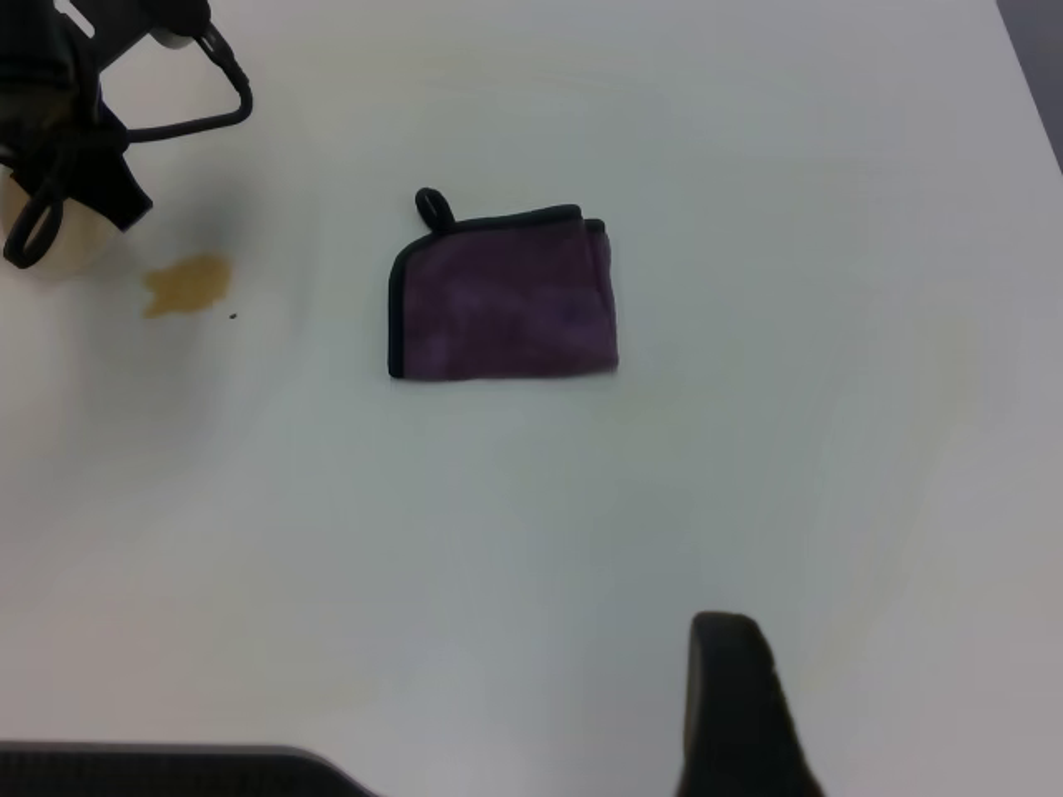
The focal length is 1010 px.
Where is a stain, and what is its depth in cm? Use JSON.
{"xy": [193, 283], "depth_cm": 59.7}
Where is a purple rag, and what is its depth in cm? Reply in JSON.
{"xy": [504, 298], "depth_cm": 57.5}
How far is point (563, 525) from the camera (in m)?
0.511
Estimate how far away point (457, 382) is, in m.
0.558
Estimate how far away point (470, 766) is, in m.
0.447
